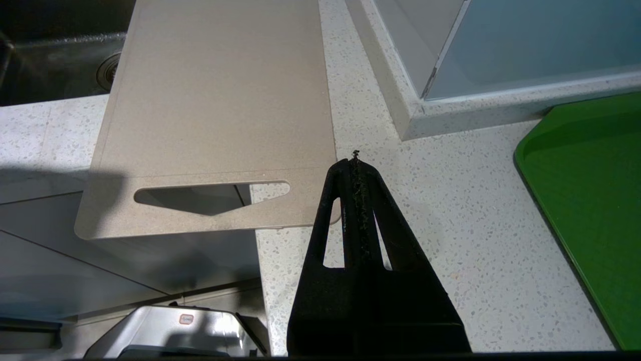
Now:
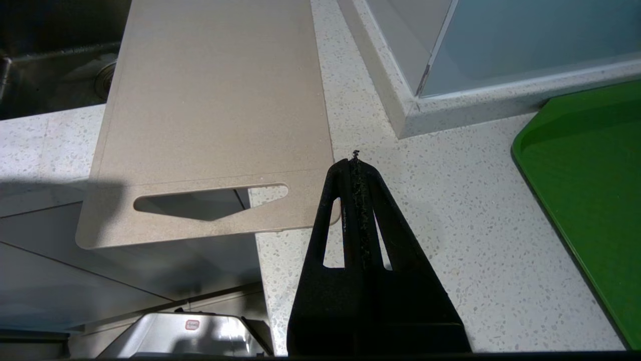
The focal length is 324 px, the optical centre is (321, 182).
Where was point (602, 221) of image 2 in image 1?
[602, 230]
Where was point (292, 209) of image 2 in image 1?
[293, 207]
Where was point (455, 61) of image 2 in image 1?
[462, 65]
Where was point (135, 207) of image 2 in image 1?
[135, 199]
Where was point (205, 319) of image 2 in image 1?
[199, 313]
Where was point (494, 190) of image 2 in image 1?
[495, 195]
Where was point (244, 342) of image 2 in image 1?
[238, 338]
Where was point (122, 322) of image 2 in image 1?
[115, 314]
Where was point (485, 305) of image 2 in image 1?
[483, 309]
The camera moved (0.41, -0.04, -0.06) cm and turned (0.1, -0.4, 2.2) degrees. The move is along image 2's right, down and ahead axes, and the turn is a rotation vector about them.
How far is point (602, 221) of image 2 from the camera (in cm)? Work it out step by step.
Match in image 1: (602, 230)
Lens distortion: small
Corrected for the turn = (602, 230) rotated by (-0.1, 0.4, -2.2) degrees = (608, 220)
Parallax in x = 608 - 602 = 6 px, too small to triangulate
Estimated depth ≈ 31.7 cm
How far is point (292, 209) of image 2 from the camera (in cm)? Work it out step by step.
Match in image 1: (293, 207)
Lens distortion: small
Corrected for the turn = (293, 207) rotated by (-0.1, 0.4, -2.2) degrees = (296, 209)
Parallax in x = 296 - 292 = 4 px, too small to triangulate
Estimated depth ≈ 31.4 cm
